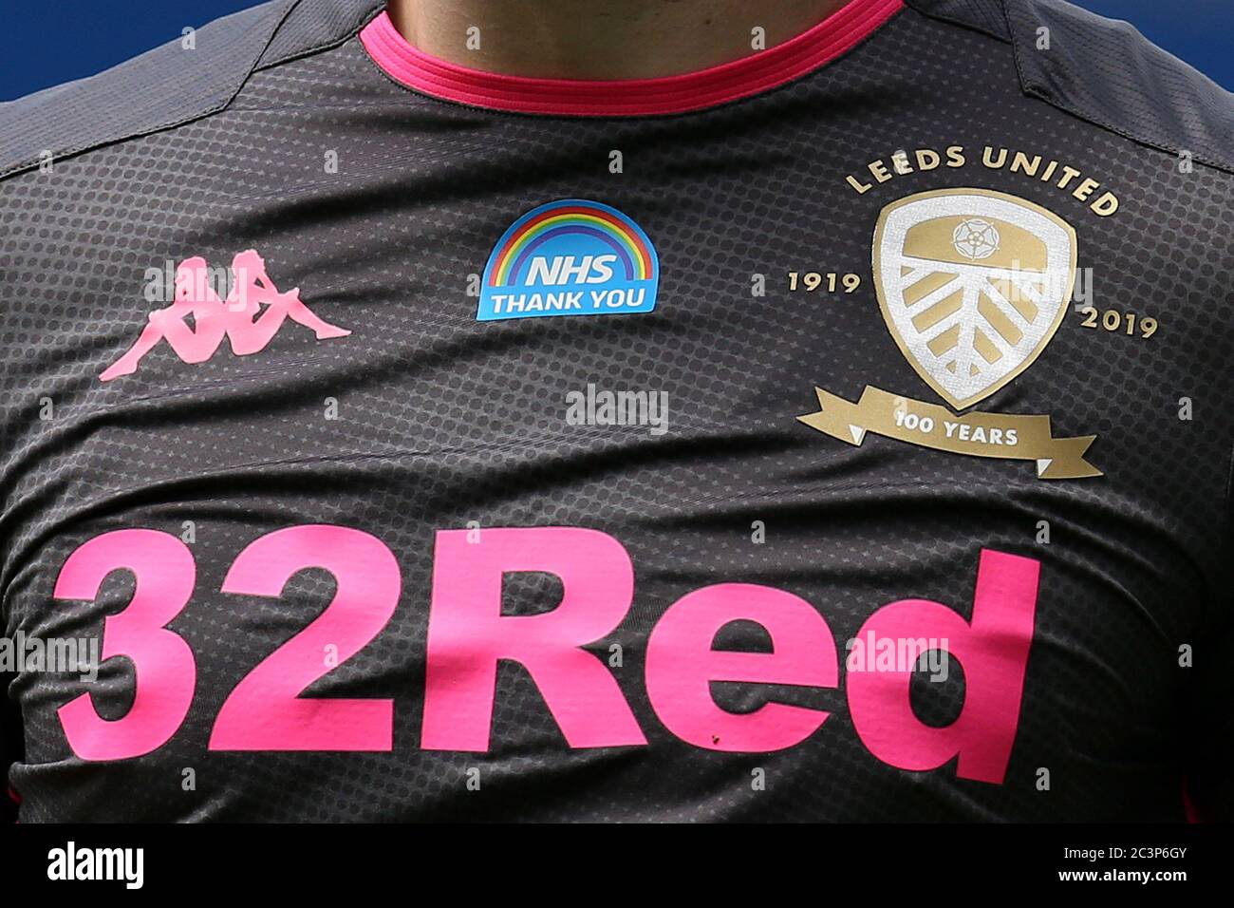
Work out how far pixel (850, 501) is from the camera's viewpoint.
81.0 cm

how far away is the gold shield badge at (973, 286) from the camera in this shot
83.6 cm

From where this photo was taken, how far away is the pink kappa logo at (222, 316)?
85.4 cm

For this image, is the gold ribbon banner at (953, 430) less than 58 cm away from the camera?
No

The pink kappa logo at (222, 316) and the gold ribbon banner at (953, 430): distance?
22.4 cm

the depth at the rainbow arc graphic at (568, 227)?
84.7 cm

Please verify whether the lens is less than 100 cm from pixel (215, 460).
Yes

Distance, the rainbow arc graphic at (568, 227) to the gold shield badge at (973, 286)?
12.3 cm

